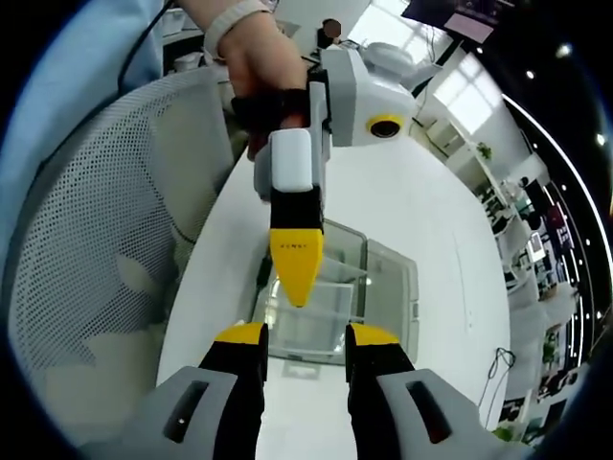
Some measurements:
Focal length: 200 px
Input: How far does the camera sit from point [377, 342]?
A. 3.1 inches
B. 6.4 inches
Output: A.
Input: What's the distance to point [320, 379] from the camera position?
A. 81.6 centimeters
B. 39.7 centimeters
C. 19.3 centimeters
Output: C.
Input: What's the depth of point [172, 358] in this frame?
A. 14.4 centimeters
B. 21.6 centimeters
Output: A.
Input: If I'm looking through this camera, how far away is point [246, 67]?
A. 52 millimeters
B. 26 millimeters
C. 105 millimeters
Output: C.
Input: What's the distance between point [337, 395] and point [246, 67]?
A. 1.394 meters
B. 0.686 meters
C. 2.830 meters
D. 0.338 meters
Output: D.
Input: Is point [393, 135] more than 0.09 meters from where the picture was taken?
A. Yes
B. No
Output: A.
